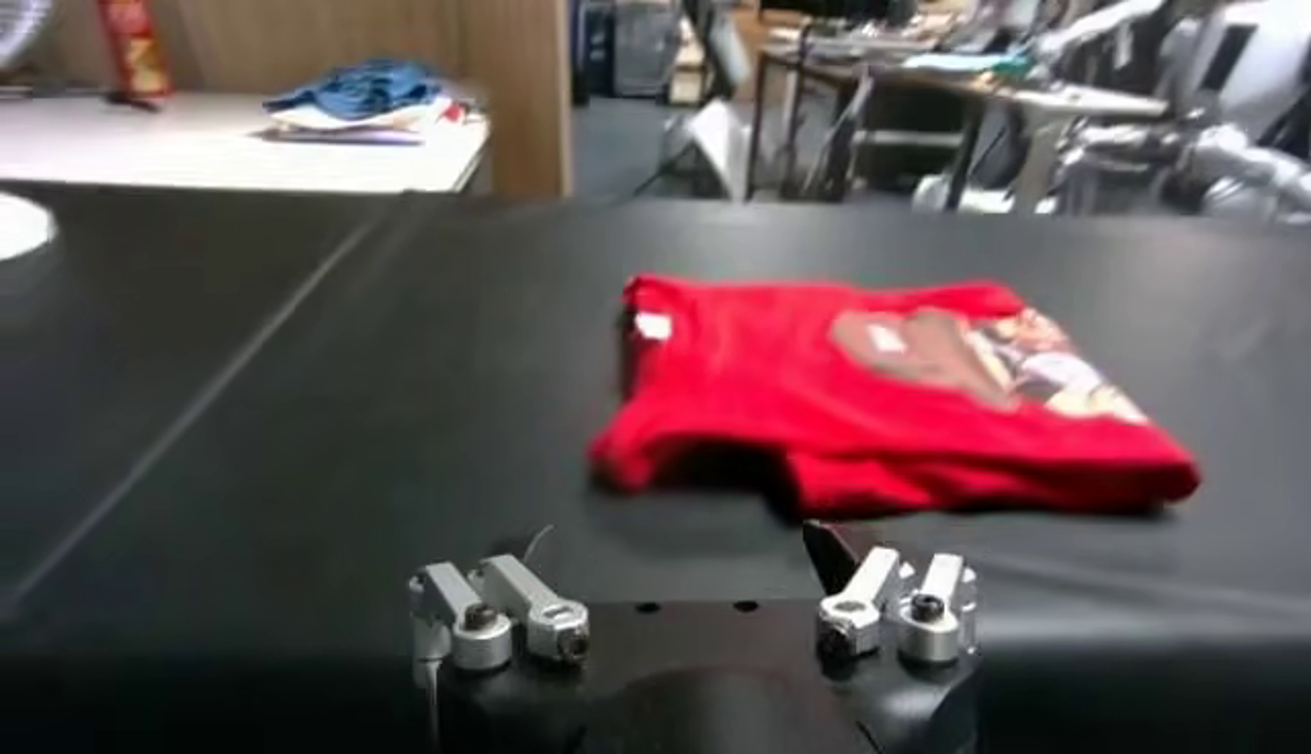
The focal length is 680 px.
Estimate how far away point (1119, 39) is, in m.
2.723
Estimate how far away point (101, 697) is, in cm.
22.9
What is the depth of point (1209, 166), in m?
1.532
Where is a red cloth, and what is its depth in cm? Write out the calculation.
Position in the image: (922, 396)
Opposite edges: (635, 394), (1132, 404)
Apparent span = √((1132 − 635)² + (404 − 394)²) = 497 px
Physical span ≈ 26.3 cm
Depth = focal length × physical span / apparent span = 680 × 26.3 / 497 = 36.0 cm
